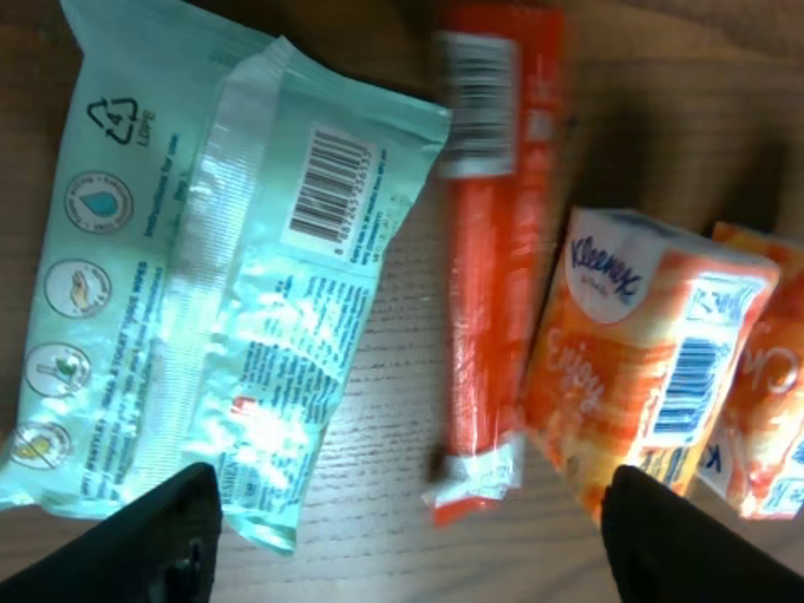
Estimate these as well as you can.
If someone looks at this photo as it is, which side, right or left, should they search for the mint-green packet at (245,161)?
A. left B. right
-> A
In a photo editor, should I drag the mint-green packet at (245,161) right or left to bring it horizontally closer to the barcode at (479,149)?
A. left B. right
-> B
